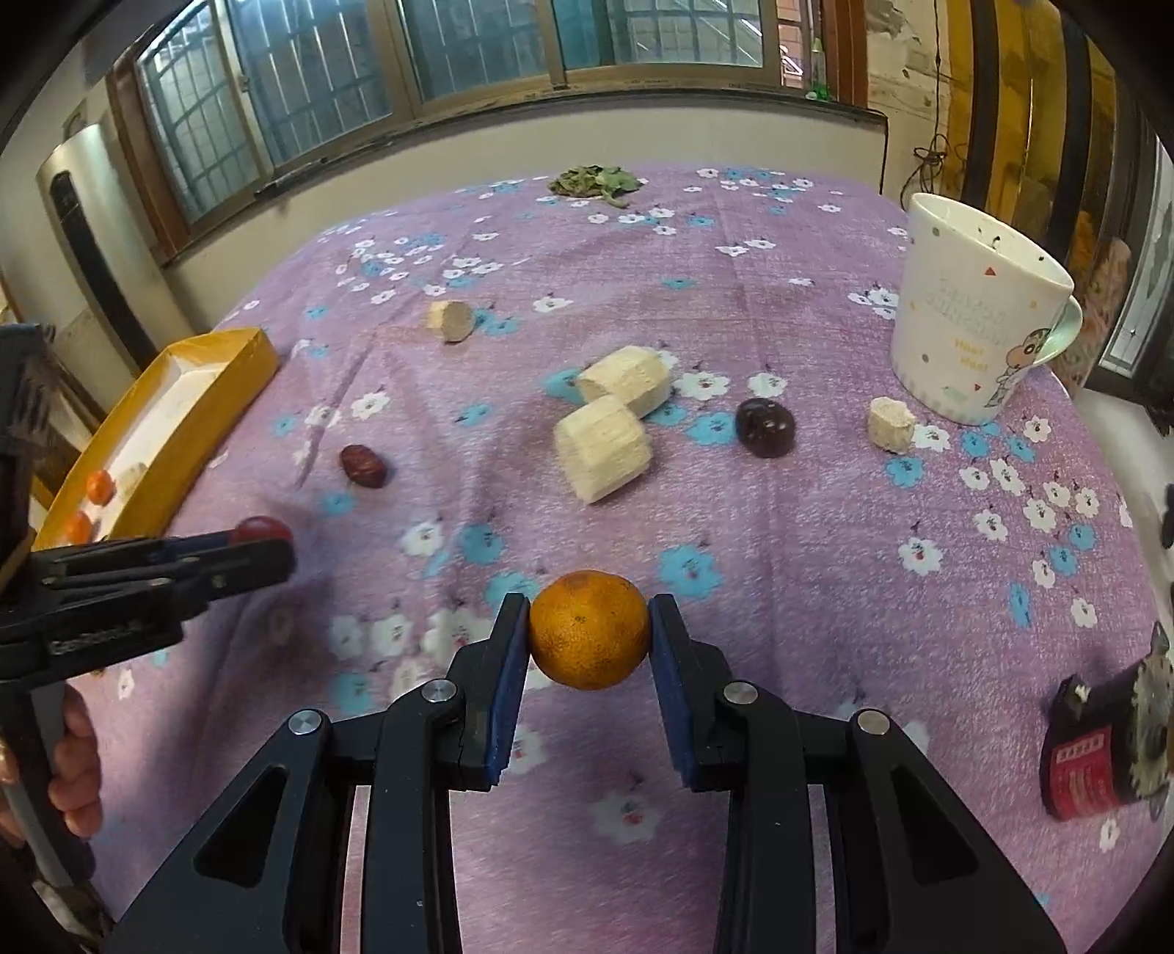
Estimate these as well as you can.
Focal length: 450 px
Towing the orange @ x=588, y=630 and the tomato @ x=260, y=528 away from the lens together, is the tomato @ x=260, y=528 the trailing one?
No
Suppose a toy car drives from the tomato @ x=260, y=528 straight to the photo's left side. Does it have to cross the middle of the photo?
No
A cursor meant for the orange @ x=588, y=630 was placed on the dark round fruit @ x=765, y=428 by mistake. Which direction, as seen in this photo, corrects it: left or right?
Left
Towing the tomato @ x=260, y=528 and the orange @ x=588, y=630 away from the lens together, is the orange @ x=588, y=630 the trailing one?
Yes
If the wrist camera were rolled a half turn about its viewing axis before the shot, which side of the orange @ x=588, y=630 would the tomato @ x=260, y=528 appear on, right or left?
Right
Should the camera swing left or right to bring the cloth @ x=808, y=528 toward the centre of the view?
Right
